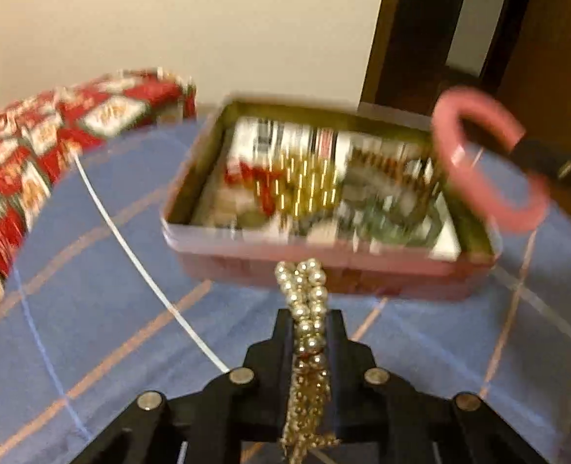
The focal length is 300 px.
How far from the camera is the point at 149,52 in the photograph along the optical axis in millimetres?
1092

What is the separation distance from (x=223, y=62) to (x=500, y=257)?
1.299 meters

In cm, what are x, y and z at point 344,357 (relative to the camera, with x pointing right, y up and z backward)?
(1.7, -3.6, -8.0)

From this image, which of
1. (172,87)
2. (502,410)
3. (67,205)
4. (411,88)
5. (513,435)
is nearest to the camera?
(513,435)

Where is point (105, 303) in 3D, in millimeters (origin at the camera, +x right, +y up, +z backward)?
(-115, -43, -161)

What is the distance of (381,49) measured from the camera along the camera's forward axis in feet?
3.441

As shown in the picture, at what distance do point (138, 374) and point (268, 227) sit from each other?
127 mm

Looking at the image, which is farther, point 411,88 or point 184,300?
point 411,88

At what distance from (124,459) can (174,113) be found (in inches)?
18.50

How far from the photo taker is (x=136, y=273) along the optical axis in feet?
0.586

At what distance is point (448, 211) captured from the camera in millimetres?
216

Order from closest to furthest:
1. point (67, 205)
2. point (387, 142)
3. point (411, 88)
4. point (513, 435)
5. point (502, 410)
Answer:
1. point (513, 435)
2. point (502, 410)
3. point (67, 205)
4. point (387, 142)
5. point (411, 88)

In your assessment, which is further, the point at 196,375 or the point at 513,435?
the point at 196,375

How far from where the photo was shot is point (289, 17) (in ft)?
3.226

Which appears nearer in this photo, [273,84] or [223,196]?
[223,196]

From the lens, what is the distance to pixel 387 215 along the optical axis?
198mm

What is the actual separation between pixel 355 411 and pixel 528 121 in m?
1.586

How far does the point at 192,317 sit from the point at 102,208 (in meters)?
0.122

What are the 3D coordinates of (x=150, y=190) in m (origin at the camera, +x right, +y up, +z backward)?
(-0.110, 0.034, -0.224)

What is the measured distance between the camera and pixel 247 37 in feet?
3.469

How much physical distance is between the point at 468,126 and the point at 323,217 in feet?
6.536

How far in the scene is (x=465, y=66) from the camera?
7.506 ft

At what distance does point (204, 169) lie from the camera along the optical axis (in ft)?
0.698
